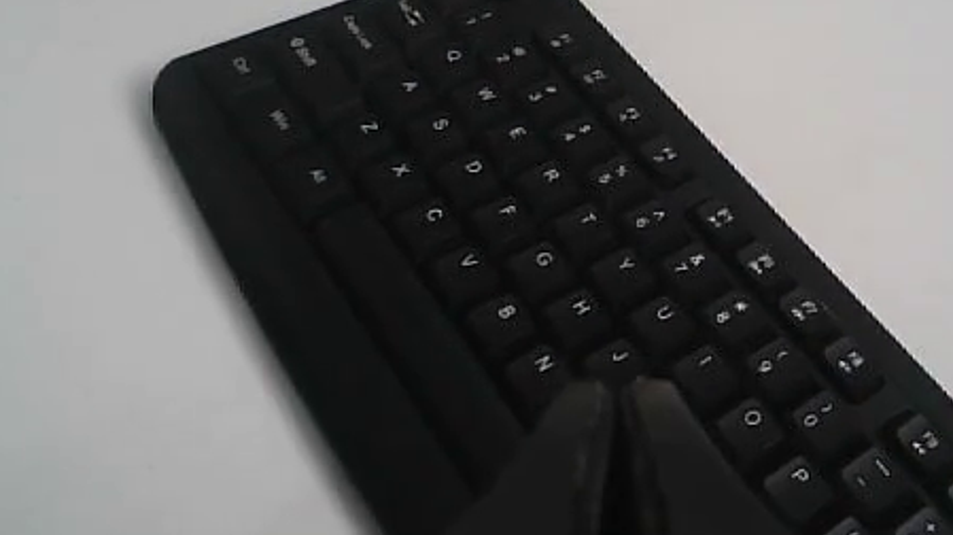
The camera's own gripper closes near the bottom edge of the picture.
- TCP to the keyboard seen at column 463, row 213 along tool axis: 18.7 cm
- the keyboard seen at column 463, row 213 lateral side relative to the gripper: left
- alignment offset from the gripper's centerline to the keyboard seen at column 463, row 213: 4.0 cm left, 3.2 cm down
